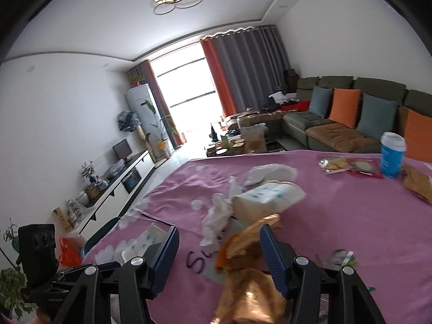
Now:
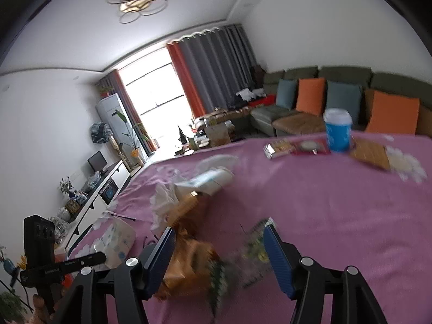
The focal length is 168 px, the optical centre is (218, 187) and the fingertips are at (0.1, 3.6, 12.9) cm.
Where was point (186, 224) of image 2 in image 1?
[255, 249]
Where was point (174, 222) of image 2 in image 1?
[245, 247]
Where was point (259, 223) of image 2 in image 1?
[334, 253]
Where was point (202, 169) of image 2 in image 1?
[256, 177]
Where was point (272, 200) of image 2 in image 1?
[338, 225]
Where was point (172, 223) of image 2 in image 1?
[241, 248]
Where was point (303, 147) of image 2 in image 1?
[359, 168]
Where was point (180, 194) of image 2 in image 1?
[245, 209]
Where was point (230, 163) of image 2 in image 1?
[291, 176]
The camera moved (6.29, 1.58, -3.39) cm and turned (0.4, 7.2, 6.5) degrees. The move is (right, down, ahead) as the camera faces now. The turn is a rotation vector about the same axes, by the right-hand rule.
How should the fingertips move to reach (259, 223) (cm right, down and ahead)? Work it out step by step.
Same point in image 1: (334, 253)
Lens distortion: too large to triangulate
Depth ≈ 20.2 cm
Right of the camera ≈ 5.2 cm
Down from the camera ≈ 4.5 cm
Offset = (right, down, depth) - fingertips = (5.2, 4.5, 20.2) - (0.1, 3.6, 12.9) = (5.1, 0.9, 7.3) cm
Between the fingers? no
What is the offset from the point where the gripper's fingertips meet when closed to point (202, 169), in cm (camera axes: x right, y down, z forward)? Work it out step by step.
Same point in image 1: (256, 177)
Lens distortion: small
With the camera's turn undone = (256, 177) rotated by (-0.4, -7.2, -6.5) degrees = (233, 175)
Parallax in x = 233 - 202 = 31 px
Pixels from centre = 233 - 218 = 15 px
Depth = (focal length * move right - pixels from centre * move ahead) / parallax = (168 * 6.29 - 15 * (-3.39)) / 31 = (1056.72 - (-50.85)) / 31 = 1107.57 / 31 = 35.7 cm
Right of the camera ≈ -3.4 cm
Down from the camera ≈ -4.0 cm
Offset = (right, down, depth) - fingertips = (-3.4, -4.0, 35.7) - (0.1, 3.6, 12.9) = (-3.5, -7.6, 22.8) cm
Between the fingers? no
